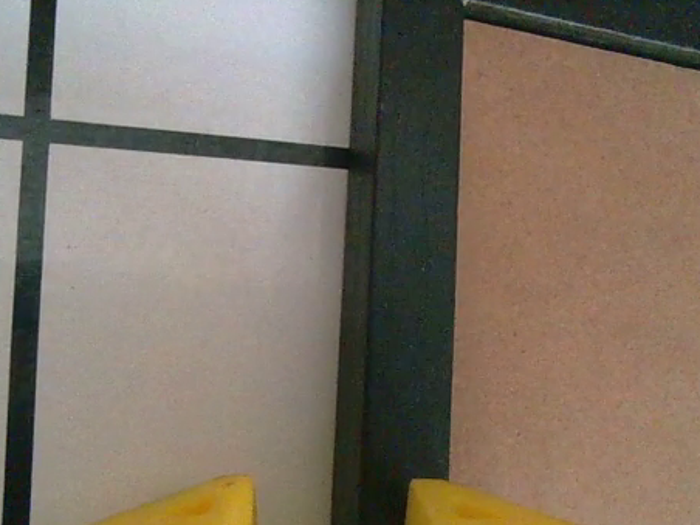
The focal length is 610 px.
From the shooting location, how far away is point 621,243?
0.423ft

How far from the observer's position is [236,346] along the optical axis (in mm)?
104

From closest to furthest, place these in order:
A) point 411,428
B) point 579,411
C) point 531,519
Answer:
point 531,519 < point 411,428 < point 579,411

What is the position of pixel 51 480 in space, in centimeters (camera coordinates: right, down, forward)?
(-4.7, 3.4, 9.3)

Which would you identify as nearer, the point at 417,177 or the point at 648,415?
the point at 417,177

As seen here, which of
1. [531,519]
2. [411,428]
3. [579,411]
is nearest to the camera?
[531,519]

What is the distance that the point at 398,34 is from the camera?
0.107 meters

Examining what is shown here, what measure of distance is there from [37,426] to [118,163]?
44mm

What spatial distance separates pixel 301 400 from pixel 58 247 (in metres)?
0.048

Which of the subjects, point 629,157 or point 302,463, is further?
point 629,157

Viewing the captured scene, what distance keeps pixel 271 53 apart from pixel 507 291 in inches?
2.45

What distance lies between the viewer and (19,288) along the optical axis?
9.4 centimetres

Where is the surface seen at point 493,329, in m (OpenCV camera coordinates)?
(0.027, 0.013, 0.116)

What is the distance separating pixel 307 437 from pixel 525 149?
69 mm

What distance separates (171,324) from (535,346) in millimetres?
68

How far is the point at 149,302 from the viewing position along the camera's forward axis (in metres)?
0.100

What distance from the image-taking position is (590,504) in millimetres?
121

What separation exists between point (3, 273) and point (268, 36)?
2.40 inches

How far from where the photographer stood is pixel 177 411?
0.327 ft

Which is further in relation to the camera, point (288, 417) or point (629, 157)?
point (629, 157)

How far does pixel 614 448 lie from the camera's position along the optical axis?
12.4 cm

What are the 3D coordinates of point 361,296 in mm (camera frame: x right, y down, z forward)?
(2, 6, 104)

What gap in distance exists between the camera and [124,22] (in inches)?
4.08
